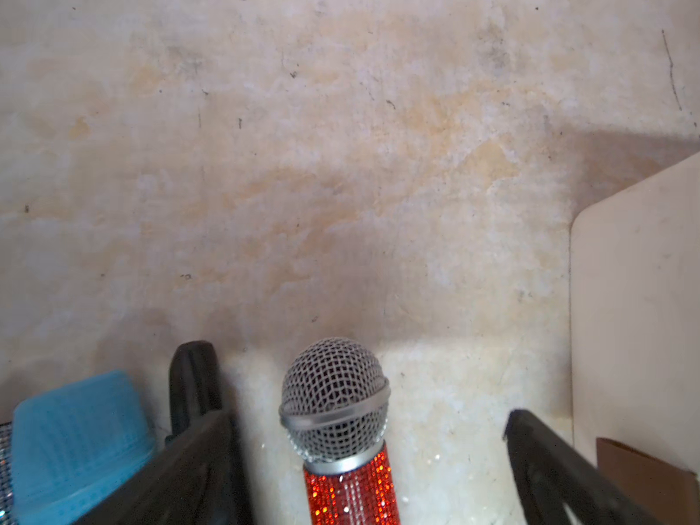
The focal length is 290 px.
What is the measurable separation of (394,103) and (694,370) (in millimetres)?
195

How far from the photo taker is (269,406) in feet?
0.54

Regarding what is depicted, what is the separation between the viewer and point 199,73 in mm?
199

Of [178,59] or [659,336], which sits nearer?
[659,336]

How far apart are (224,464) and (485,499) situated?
0.459 feet

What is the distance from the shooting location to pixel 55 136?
0.19 m

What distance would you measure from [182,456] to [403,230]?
0.472 feet

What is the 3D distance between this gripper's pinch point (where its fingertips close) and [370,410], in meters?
0.03

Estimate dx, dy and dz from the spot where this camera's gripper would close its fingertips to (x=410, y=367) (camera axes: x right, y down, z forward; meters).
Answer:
(0.029, 0.007, 0.072)

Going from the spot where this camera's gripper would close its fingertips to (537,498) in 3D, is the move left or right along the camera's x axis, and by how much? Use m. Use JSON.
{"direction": "right", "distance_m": 0.046}

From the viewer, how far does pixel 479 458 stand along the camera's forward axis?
160 mm

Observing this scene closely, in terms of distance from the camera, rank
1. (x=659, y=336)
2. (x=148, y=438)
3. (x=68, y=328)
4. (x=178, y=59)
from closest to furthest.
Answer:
(x=659, y=336) → (x=148, y=438) → (x=68, y=328) → (x=178, y=59)

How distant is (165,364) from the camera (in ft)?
0.55

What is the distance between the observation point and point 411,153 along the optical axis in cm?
19.1

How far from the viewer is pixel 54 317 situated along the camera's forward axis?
171 millimetres

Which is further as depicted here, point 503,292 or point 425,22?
point 425,22

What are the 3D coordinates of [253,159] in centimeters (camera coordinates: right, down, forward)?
(-5.9, -6.1, 18.9)

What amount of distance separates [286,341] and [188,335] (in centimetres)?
5.4

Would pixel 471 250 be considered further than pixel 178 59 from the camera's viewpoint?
No

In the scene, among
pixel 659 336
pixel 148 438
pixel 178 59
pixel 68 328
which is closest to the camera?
pixel 659 336

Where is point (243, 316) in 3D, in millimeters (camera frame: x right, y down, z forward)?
(-60, 29, 172)

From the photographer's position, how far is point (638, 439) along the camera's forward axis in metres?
0.13

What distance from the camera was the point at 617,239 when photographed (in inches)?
5.61

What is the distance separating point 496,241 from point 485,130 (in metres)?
0.07

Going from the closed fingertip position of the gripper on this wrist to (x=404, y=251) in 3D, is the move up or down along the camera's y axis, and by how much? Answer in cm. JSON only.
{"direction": "up", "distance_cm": 5.6}

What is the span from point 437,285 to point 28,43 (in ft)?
0.97

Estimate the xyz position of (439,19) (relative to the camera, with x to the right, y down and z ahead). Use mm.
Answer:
(66, -165, 209)
